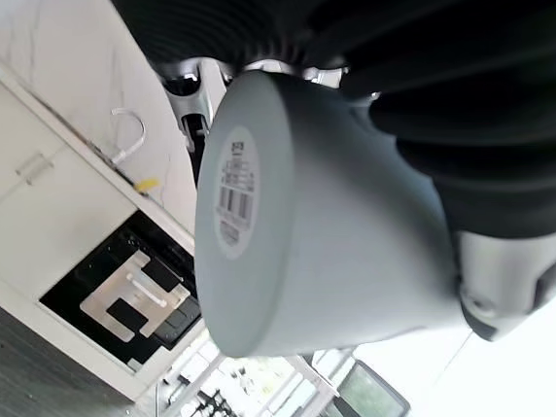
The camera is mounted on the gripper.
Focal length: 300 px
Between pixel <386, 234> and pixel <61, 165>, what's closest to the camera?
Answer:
Pixel <386, 234>.
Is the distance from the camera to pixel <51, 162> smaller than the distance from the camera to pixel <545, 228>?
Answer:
Nope.
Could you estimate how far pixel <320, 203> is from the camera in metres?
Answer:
Around 0.071 metres.
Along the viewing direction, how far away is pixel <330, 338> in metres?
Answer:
Around 0.080 metres.
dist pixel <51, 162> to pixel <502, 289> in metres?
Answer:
Around 1.748 metres.
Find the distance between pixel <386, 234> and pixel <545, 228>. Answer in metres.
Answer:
Around 0.034 metres.
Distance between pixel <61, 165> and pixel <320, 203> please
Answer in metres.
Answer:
Around 1.705 metres.
